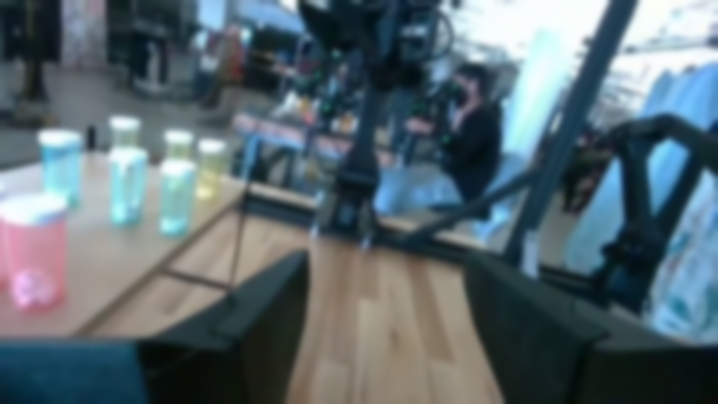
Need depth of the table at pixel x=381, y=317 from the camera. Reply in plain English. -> Looks like 20.6 in.
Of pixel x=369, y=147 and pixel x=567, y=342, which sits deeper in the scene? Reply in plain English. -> Pixel x=369, y=147, I'd say.
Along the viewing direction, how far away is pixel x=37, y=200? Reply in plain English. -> Roughly 7.6 in.
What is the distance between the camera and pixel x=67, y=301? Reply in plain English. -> Looks like 8.4 in.
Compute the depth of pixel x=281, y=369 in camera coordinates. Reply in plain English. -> Estimated at 3.1 in.
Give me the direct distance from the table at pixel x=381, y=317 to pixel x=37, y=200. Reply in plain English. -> About 16.6 in.
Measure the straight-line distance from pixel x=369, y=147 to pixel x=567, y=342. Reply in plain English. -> Approximately 24.5 in.
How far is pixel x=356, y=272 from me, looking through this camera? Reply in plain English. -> 24.5 in from the camera.
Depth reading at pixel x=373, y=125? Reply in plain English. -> 25.3 in.
